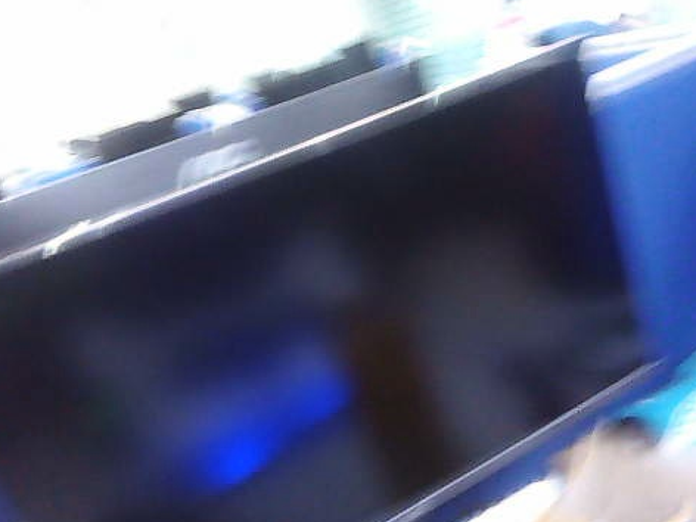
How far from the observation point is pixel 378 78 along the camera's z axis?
83.6 centimetres

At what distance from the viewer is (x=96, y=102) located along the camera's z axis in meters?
2.87

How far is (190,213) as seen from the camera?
499mm

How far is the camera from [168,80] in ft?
9.71

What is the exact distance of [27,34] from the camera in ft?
8.98

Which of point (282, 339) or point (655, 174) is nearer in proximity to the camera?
point (282, 339)

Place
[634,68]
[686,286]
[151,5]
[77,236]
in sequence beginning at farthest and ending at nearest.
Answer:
[151,5] > [686,286] > [634,68] > [77,236]

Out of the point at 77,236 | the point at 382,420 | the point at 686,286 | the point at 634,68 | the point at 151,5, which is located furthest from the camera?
the point at 151,5

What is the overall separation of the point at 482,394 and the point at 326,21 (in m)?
2.83

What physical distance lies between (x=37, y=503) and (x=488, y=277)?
1.353 feet

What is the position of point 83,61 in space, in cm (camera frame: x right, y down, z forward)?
(-110.4, -83.3, 282.6)

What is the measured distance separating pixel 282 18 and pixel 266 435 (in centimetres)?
283.2

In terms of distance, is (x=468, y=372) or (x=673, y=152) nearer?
(x=468, y=372)

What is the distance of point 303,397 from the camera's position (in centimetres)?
56.5

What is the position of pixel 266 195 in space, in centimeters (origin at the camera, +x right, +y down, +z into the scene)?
(-6.3, -5.1, 51.7)

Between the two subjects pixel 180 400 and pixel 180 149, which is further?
pixel 180 149

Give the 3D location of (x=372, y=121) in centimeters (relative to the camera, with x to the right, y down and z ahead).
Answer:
(1.9, -11.2, 53.7)

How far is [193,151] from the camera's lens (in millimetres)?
772

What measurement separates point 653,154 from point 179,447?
24.11 inches

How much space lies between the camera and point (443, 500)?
0.64 m

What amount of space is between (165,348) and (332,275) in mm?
144

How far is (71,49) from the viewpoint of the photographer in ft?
9.20

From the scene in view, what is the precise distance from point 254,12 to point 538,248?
2723mm
